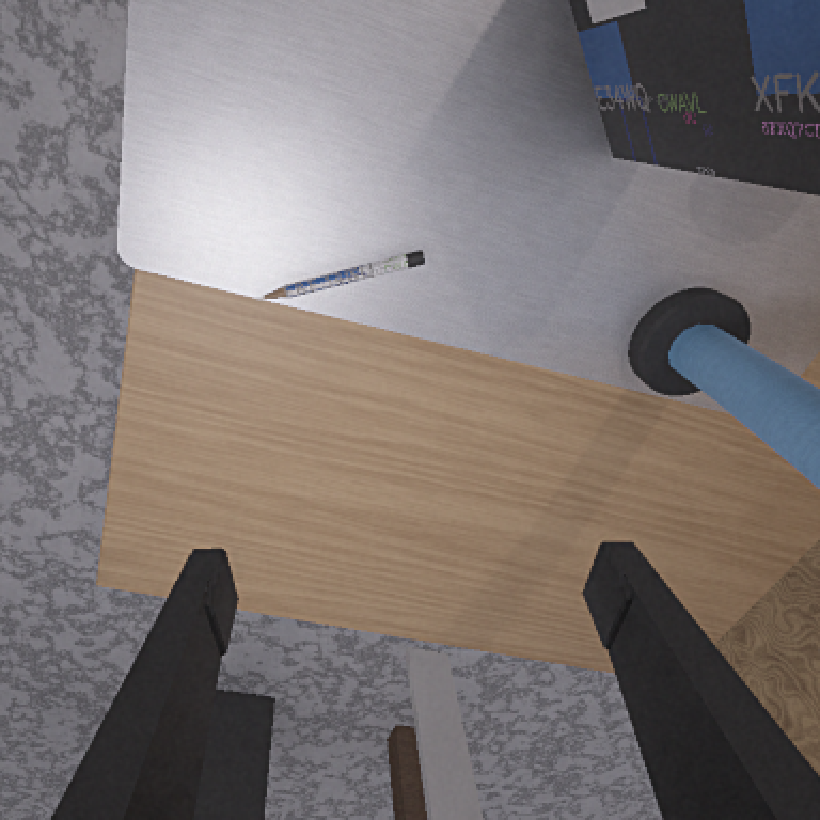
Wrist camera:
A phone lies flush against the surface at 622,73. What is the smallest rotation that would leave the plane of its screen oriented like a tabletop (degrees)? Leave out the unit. 90
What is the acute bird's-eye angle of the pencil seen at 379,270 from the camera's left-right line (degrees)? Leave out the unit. 11
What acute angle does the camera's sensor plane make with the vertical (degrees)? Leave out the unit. 59
